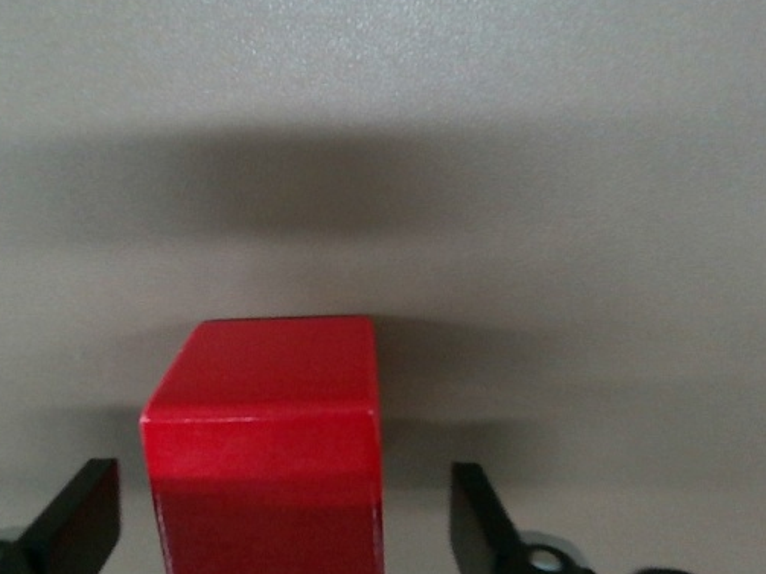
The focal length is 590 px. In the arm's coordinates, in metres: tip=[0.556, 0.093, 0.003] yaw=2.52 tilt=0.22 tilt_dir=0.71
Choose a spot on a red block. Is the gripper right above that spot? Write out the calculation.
Red block: pixel (268, 471)
Where the gripper would land: (286, 477)
Offset right in the image: about 0.001 m
Offset up in the image: about 0.029 m
Image right, in the arm's axes = (cos(yaw), sin(yaw)) = (cos(2.52), sin(2.52)) = (-0.813, 0.582)
Image up, in the arm's axes = (-sin(yaw), cos(yaw)) = (-0.582, -0.813)
Move = offset right * image right + offset up * image up = 0.001 * (-0.813, 0.582) + 0.029 * (-0.582, -0.813) = (-0.018, -0.023) m
New position = tip + move = (0.556, 0.093) + (-0.018, -0.023) = (0.538, 0.070) m
Distance to move = sqrt((-0.018)^2 + (-0.023)^2) = 0.029 m
Lined up (within 0.02 m)? 0.029 >= 0.02, so no
